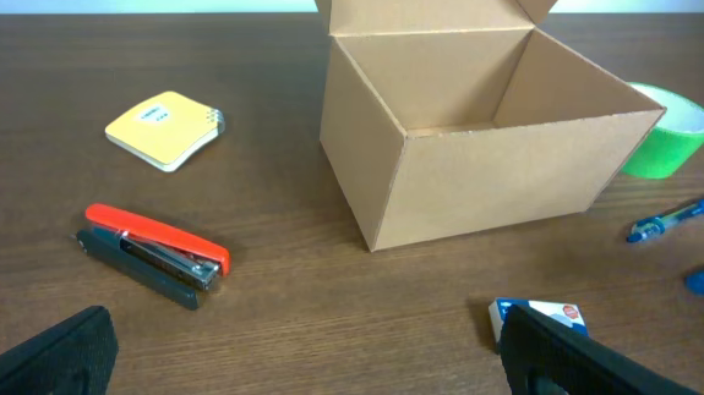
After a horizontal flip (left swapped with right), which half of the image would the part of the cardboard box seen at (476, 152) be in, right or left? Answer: left
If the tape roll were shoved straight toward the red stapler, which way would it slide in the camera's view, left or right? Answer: left
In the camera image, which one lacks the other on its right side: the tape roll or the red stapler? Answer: the tape roll
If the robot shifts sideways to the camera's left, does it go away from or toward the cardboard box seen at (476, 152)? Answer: away from
